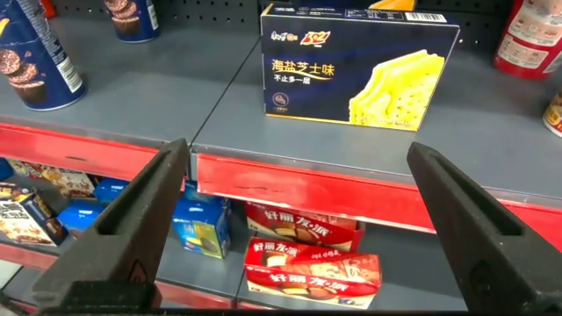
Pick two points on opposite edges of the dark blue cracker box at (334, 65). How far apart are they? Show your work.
True size: about 17.2 cm
Edges: (262, 65), (445, 65)
Apparent size = 445 - 262 = 183 px
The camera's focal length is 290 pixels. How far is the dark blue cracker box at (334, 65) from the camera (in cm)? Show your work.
Distance = focal length * true size / apparent size = 290 * 17.2 / 183 = 27.3 cm
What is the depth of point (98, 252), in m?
0.07
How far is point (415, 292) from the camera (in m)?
0.60
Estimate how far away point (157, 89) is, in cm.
35.6
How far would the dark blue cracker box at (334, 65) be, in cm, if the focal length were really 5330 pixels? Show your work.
Distance = focal length * true size / apparent size = 5330 * 17.2 / 183 = 501.0 cm
